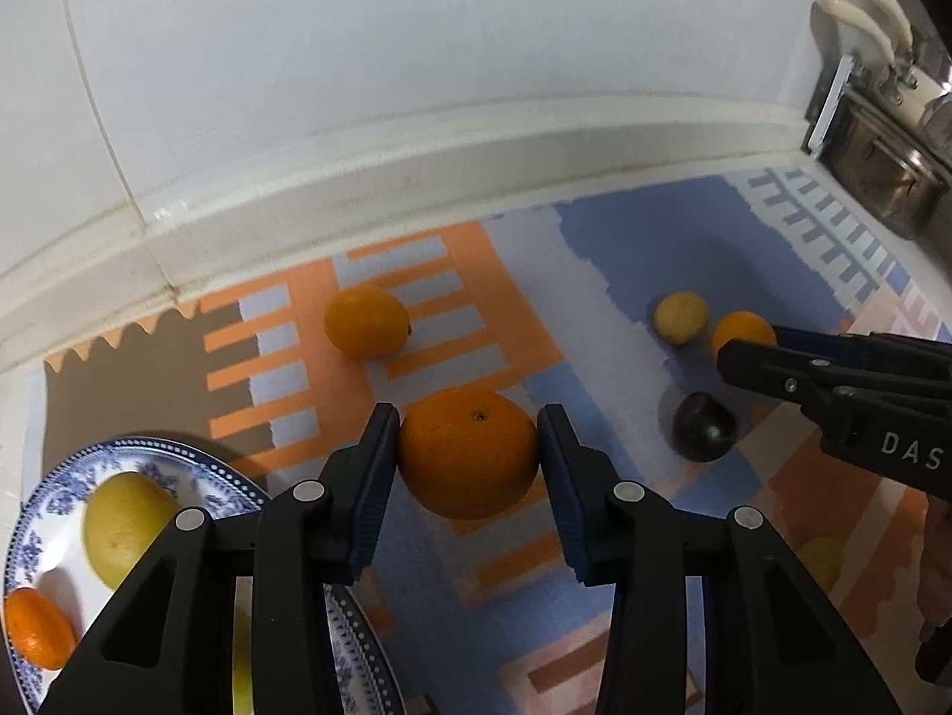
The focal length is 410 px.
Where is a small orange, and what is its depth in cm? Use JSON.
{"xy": [366, 321], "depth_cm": 16.8}
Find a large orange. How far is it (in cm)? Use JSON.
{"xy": [466, 445], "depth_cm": 10.2}
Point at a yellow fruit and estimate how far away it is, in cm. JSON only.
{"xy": [679, 318], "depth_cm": 18.1}
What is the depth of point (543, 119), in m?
0.250
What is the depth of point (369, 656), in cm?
9.4
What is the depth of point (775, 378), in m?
0.117
